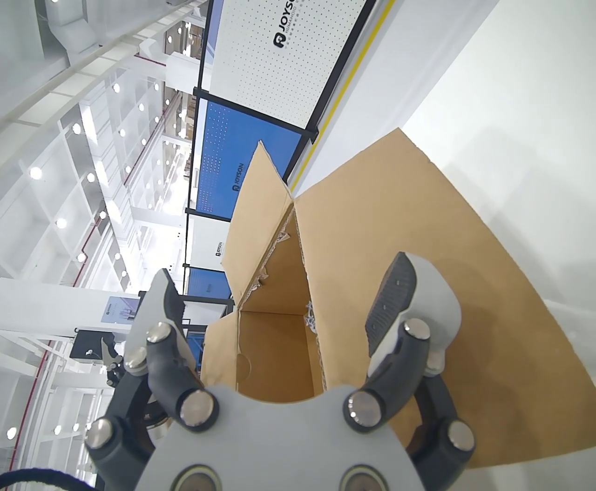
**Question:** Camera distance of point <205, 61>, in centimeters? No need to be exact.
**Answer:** 166 centimeters

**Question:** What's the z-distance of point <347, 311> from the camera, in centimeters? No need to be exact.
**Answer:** 16 centimeters

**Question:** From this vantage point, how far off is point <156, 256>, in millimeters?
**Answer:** 5393 millimeters

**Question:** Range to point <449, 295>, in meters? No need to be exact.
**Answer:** 0.08 meters

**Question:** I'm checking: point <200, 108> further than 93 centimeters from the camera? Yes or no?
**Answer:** yes

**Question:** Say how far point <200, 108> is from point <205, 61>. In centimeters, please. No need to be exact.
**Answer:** 39 centimeters

